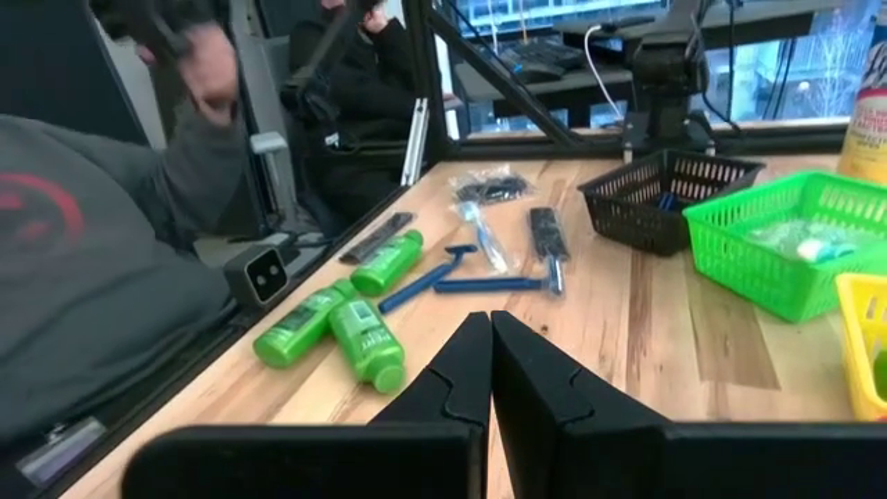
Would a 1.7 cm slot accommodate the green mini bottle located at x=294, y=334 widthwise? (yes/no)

No

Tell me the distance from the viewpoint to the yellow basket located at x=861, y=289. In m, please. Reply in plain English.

From where the picture was taken, the yellow basket located at x=861, y=289 is about 0.259 m away.

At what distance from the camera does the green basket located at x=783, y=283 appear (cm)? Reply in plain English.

Along the camera's viewing axis, the green basket located at x=783, y=283 is 29.9 cm out.

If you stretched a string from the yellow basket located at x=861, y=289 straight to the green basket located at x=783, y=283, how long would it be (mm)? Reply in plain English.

The distance from the yellow basket located at x=861, y=289 to the green basket located at x=783, y=283 is 43 mm.

